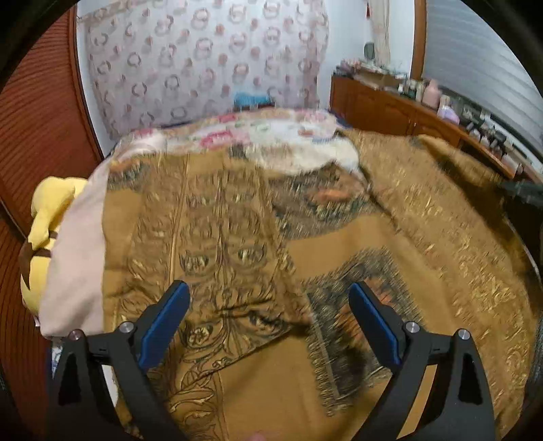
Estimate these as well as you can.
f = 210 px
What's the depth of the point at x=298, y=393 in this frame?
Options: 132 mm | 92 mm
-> 92 mm
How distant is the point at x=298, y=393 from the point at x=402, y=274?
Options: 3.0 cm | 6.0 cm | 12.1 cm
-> 12.1 cm
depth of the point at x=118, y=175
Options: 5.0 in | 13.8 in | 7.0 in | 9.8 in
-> 7.0 in
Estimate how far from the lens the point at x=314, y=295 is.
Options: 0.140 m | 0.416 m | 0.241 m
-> 0.140 m
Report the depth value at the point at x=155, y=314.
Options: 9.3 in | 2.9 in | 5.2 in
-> 2.9 in
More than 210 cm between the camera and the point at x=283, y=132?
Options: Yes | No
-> No
